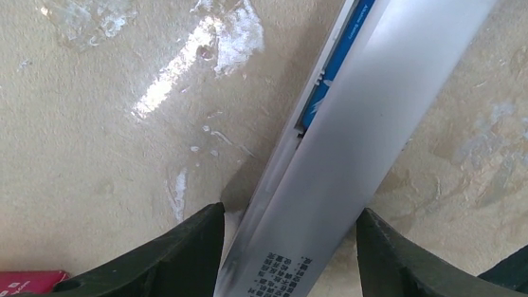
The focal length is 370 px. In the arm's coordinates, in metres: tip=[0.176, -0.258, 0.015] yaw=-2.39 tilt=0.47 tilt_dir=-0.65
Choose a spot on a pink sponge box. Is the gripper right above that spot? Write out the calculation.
Pink sponge box: pixel (22, 278)
Spot straight below the gripper: (289, 213)
Offset right in the picture ~ -0.121 m
Offset up in the picture ~ -0.039 m
Picture right, in the arm's axes = (cos(yaw), sin(yaw)) = (cos(-2.39), sin(-2.39)) = (-0.731, -0.683)
Picture up, in the arm's axes = (-sin(yaw), cos(yaw)) = (0.683, -0.731)
Move = offset right * picture right + offset up * picture up = -0.121 * (-0.731, -0.683) + (-0.039) * (0.683, -0.731) = (0.062, 0.111) m
Target = tip + move = (0.176, -0.258) + (0.062, 0.111) = (0.238, -0.147) m
Length of the move = sqrt(0.062**2 + 0.111**2) = 0.127 m
Lined up (within 0.02 m)? 0.127 >= 0.02, so no
